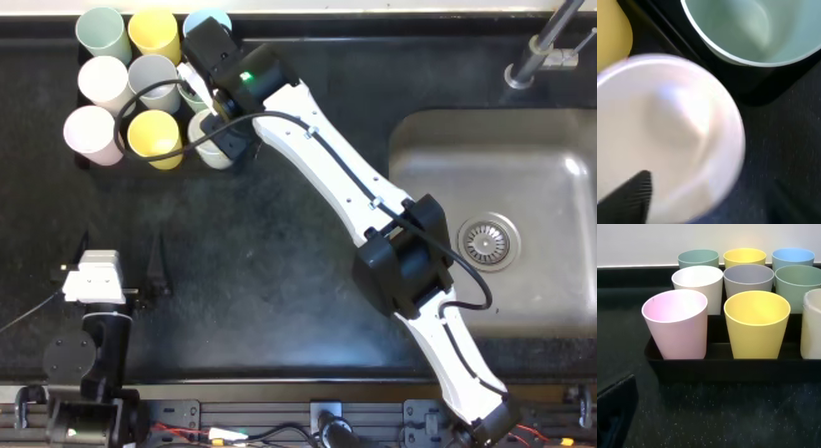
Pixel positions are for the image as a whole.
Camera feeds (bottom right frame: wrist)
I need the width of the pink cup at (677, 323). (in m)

0.07 metres.

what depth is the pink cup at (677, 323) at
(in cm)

24 centimetres.

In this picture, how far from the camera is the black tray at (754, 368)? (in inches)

10 inches.

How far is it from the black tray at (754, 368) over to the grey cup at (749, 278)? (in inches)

6 inches.

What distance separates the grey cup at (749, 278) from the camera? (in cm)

37 centimetres.

